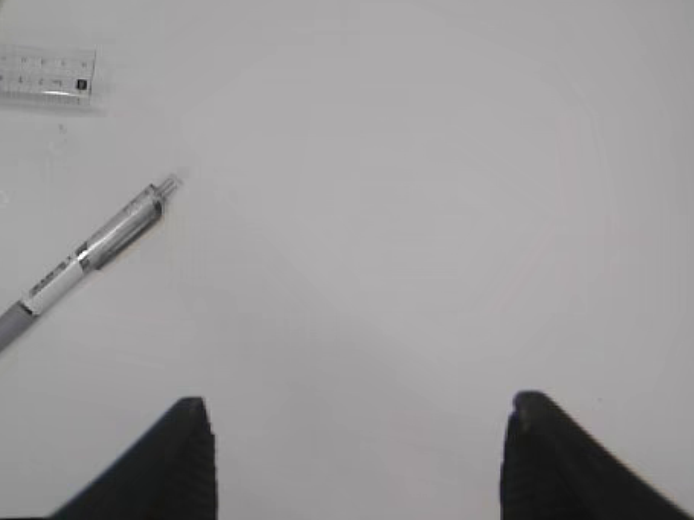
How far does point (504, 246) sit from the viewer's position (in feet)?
1.284

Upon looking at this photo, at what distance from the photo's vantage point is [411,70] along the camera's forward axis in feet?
1.327

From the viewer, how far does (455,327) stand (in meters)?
0.384

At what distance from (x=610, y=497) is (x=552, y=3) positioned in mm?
379

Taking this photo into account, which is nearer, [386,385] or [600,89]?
[386,385]

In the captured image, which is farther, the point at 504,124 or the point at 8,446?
the point at 504,124

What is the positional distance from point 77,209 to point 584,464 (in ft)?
1.116

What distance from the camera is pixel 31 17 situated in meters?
0.400

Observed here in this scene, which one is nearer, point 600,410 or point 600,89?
point 600,410

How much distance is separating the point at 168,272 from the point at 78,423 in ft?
0.277

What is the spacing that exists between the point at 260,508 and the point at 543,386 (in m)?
0.154

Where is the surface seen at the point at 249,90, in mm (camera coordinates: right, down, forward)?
(-52, -90, 399)

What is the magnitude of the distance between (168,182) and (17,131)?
8.1 centimetres

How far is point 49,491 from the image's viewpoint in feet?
1.191

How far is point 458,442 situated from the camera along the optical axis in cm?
37.5

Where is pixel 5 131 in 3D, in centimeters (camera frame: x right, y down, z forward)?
(-17.5, -6.6, 39.0)

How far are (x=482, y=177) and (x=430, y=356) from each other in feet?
0.324

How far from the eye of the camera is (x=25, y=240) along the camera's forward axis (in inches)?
15.00

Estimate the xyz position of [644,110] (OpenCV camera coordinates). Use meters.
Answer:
(0.162, -0.081, 0.406)

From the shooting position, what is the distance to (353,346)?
0.380 m

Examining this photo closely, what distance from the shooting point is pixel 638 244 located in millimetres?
394
